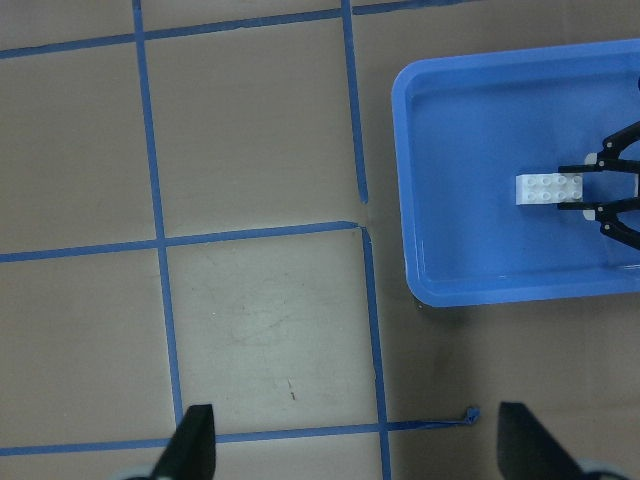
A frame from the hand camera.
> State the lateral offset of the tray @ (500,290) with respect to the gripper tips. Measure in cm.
About 17.6 cm to the right, I think.
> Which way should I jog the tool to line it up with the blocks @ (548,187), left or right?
Right, no doubt.
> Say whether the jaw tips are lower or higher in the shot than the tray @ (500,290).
In the shot, the jaw tips appear lower than the tray @ (500,290).
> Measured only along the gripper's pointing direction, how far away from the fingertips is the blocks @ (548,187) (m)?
About 0.354 m along the axis.
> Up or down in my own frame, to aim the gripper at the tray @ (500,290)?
You'd move down.
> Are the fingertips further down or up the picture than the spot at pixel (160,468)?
The fingertips are further up in the picture.
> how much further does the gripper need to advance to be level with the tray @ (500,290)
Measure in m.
Looks like 0.337 m.
